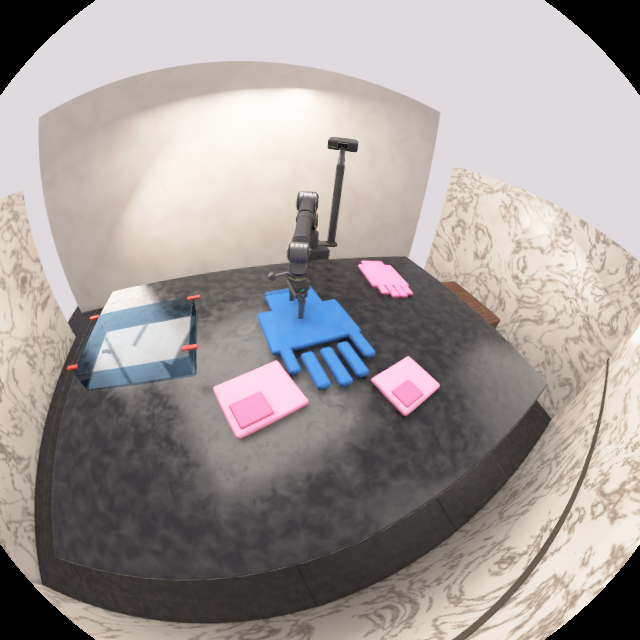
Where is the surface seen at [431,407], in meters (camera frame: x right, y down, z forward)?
(0.342, 0.268, 0.633)

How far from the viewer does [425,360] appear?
790mm

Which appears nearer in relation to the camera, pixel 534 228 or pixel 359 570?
pixel 359 570

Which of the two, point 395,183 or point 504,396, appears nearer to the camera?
point 504,396

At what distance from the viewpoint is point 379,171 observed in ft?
7.865

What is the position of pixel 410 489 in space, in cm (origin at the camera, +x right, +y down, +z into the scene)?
(21.9, 41.1, 43.8)

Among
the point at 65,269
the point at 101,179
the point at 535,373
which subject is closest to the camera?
the point at 535,373

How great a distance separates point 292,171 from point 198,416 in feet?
7.807

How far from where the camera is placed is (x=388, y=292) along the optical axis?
3.619 ft

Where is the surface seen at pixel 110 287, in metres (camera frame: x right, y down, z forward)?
(-2.457, -0.381, 1.973)

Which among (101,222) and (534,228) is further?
(101,222)

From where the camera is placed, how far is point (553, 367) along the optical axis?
4.684 feet

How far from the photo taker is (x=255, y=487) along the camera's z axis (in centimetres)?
42.3

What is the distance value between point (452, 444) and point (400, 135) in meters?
3.120

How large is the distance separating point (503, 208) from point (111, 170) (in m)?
3.899

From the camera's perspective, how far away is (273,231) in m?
2.460

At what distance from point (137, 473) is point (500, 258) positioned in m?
2.960

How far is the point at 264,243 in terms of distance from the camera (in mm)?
2510

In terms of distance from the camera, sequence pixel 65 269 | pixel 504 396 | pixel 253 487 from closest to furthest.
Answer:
1. pixel 253 487
2. pixel 504 396
3. pixel 65 269

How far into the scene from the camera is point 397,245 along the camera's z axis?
10.589ft

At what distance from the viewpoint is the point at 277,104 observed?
156.7 centimetres

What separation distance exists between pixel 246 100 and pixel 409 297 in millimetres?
2268

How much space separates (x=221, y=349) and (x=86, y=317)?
2.766 meters
